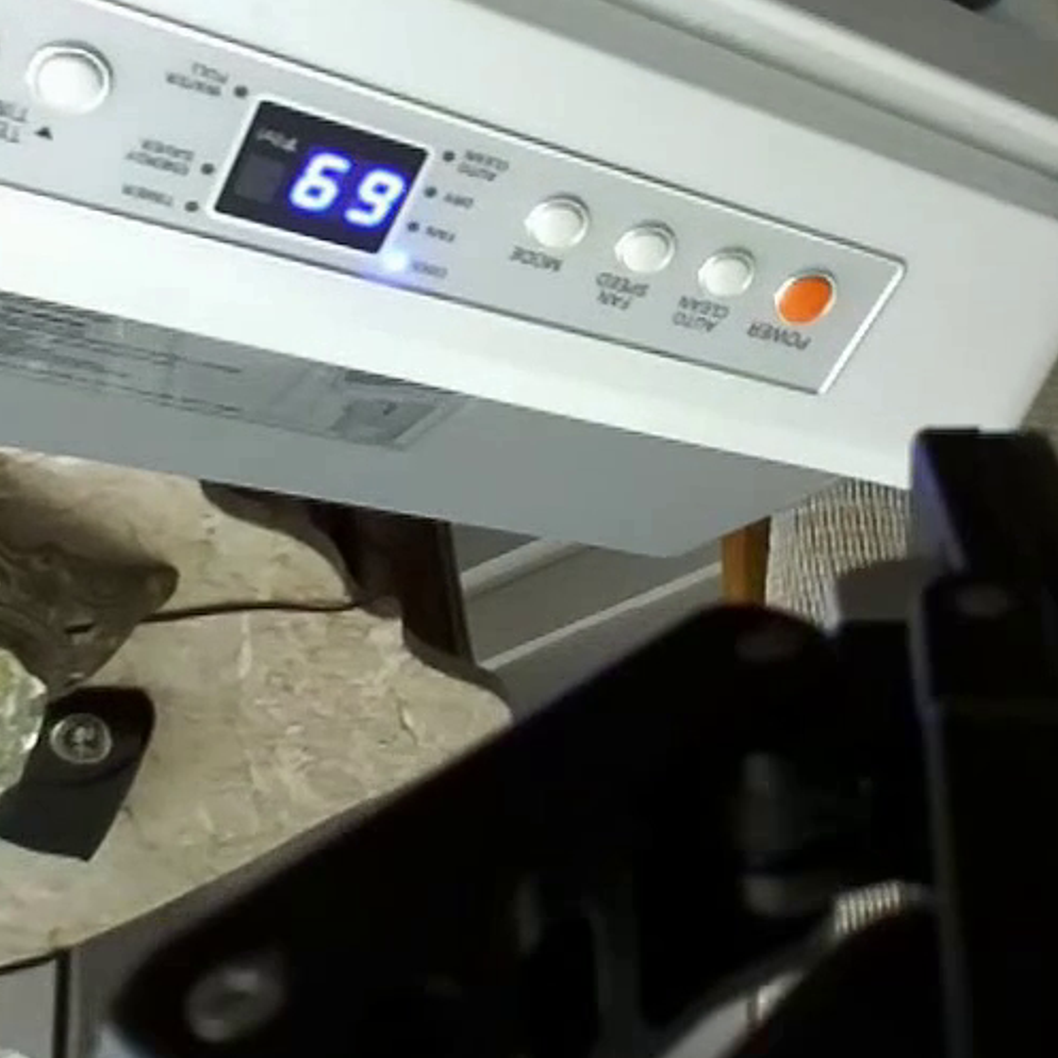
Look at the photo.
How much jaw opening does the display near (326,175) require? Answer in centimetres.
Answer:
3.8 cm
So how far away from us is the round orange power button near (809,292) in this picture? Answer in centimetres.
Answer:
41.7 cm
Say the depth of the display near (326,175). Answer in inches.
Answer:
13.7 in
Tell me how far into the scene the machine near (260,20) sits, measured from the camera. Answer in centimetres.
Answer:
32.2 cm
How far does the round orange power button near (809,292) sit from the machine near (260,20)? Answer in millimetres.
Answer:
162 mm
